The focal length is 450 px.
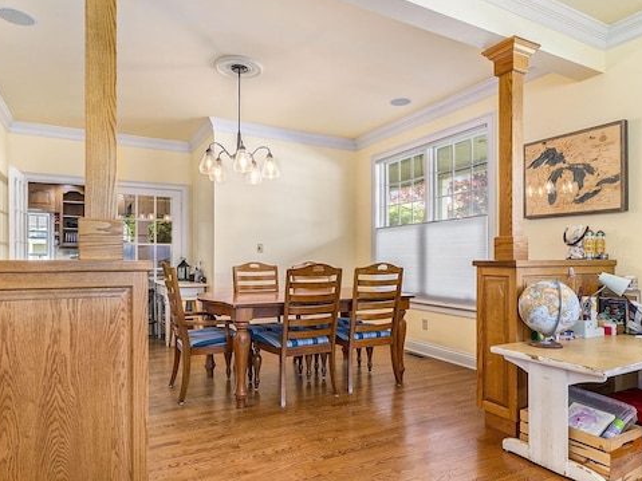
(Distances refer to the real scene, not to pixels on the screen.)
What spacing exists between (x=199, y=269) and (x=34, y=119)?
97.4 inches

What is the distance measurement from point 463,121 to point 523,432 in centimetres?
300

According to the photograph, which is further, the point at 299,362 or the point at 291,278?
the point at 299,362

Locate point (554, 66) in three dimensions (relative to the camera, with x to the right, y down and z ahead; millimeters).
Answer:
(1628, -1214, 3174)

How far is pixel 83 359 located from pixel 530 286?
7.24 ft

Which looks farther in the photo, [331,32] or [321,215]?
[321,215]

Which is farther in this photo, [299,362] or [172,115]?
[172,115]

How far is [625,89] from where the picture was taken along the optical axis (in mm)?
3105

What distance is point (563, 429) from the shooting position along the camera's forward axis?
7.05 ft

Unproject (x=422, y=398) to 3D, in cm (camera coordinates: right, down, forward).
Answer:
(75, 117, 330)

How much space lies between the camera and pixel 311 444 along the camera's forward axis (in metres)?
2.51

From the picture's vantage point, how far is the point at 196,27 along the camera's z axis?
3.11 metres

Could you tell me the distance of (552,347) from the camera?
2.38 metres

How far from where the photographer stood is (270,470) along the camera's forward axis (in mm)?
2212

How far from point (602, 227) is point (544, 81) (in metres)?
1.29

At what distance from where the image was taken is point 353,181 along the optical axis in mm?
6116

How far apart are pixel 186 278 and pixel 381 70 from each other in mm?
3609

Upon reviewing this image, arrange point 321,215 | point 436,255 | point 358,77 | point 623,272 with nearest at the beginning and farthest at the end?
1. point 623,272
2. point 358,77
3. point 436,255
4. point 321,215

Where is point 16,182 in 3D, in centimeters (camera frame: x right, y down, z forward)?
(-331, -62, 500)

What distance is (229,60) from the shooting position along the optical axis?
3.62 metres

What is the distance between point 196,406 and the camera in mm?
3130

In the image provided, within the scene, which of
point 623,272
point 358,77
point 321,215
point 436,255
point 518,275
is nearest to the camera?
point 518,275

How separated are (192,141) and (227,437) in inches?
171
